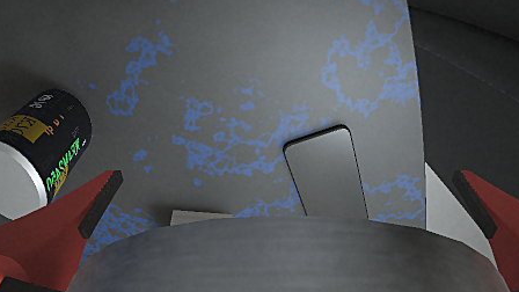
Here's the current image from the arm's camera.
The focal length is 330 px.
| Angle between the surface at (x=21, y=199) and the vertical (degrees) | 90 |
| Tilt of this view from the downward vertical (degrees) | 30 |
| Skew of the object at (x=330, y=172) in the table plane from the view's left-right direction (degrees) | 71 |
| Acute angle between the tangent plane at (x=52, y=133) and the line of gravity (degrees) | 0 |
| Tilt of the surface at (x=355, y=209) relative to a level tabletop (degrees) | 0 |
